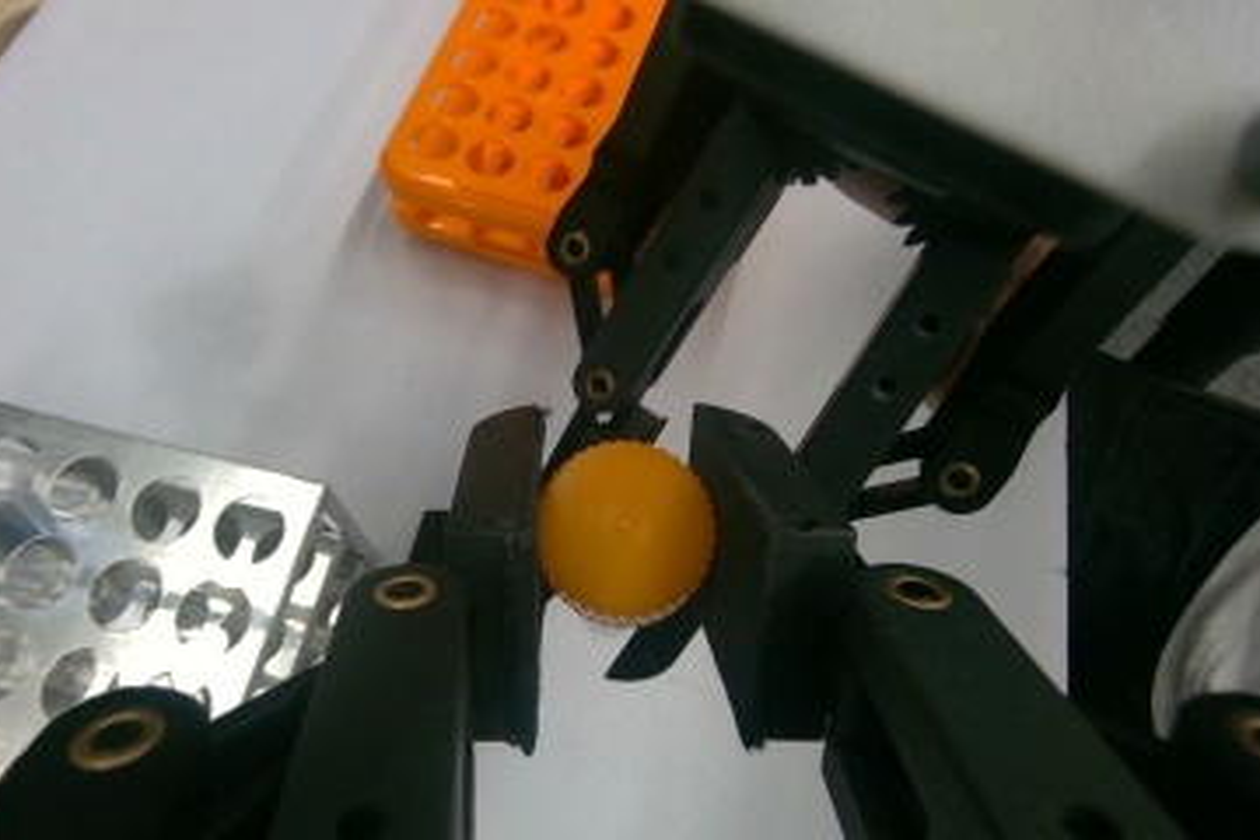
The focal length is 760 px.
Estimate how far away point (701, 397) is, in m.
0.301
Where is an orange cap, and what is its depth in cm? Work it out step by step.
Pixel: (628, 533)
Edge pixels: (628, 439), (628, 624)
Span in pixels = 624 - 439 = 185 px
Actual span ≈ 2.2 cm
Depth = focal length · actual span / span in pixels = 760 · 2.2 / 185 = 9.0 cm
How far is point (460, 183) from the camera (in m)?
0.278
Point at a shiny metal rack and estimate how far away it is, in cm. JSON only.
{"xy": [68, 579], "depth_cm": 19.3}
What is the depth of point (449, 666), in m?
0.061
